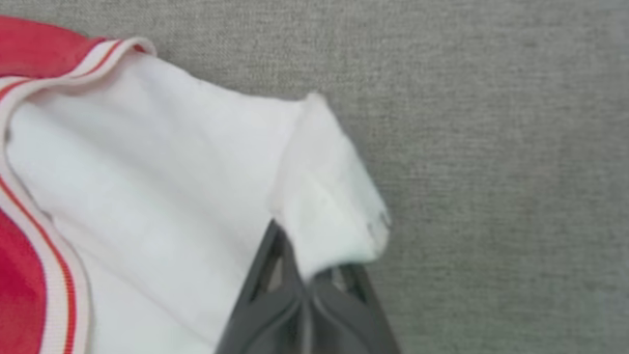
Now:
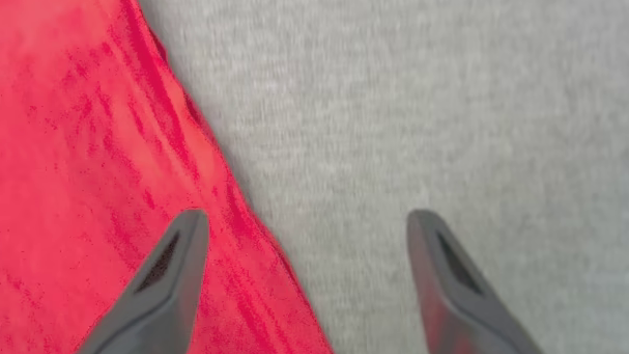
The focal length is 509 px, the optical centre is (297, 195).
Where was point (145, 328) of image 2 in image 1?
on the gripper
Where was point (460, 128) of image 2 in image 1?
out of view
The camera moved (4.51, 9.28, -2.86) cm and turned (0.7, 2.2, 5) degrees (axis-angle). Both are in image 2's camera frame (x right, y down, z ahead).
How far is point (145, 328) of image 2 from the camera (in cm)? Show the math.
Match in image 1: it moves with the camera, so can't triangulate
Depth ≈ 7.8 cm
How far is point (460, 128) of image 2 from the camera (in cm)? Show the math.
Match in image 1: out of view, so can't triangulate
Depth ≈ 15.8 cm
